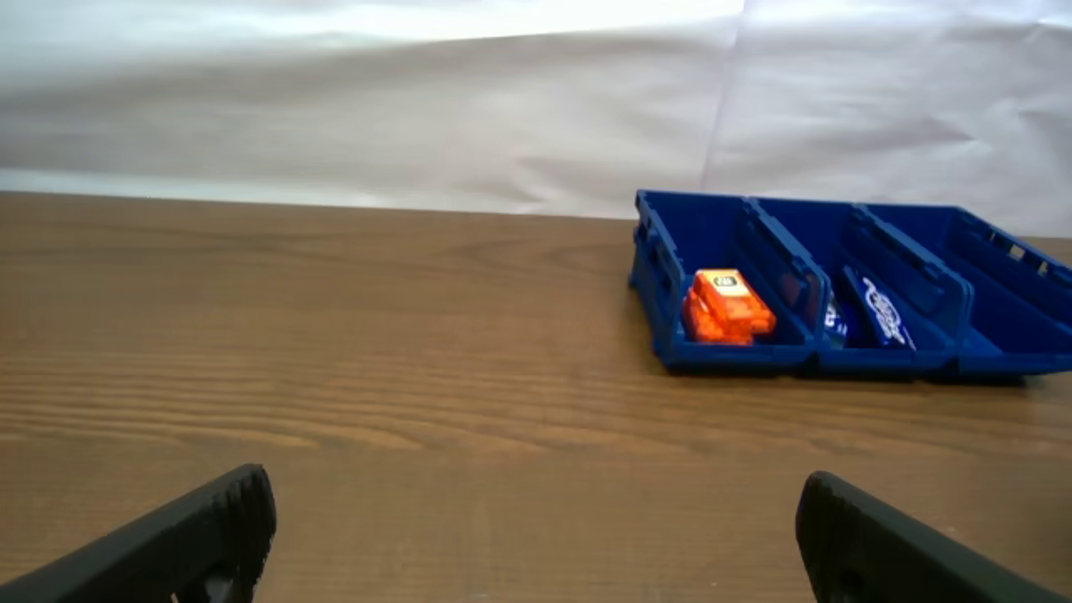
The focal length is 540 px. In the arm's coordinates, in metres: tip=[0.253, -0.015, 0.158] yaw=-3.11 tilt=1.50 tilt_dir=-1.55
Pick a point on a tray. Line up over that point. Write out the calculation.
Tray: at (737, 355)
Spot straight below the gripper: below the picture
Gap right in the picture ~ 0.140 m
Gap up in the picture ~ 0.240 m
Picture right, in the arm's axes = (cos(yaw), sin(yaw)) = (cos(-3.11), sin(-3.11)) = (-1.000, -0.032)
Picture up, in the arm's axes = (-sin(yaw), cos(yaw)) = (0.032, -1.000)
Move = gap right * picture right + gap up * picture up = 0.140 * (-1.000, -0.032) + 0.240 * (0.032, -1.000) = (-0.132, -0.244) m
Target = tip + move = (0.253, -0.015) + (-0.132, -0.244) = (0.121, -0.259) m
Distance to move = sqrt((-0.132)**2 + (-0.244)**2) = 0.277 m
Lined up already (within 0.02 m)? 0.277 >= 0.02, so no
